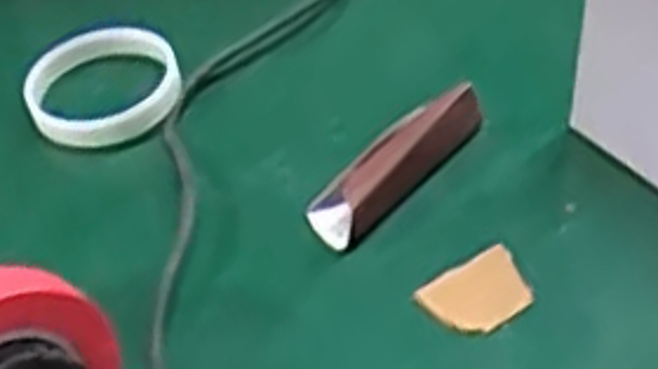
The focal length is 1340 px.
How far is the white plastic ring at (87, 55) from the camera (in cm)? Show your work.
Endpoints: (22, 88), (182, 88)
True span: about 8.8 cm
Apparent span = 182 - 22 = 160 px
Distance from the camera = focal length * true span / apparent span = 1340 * 8.8 / 160 = 73.7 cm
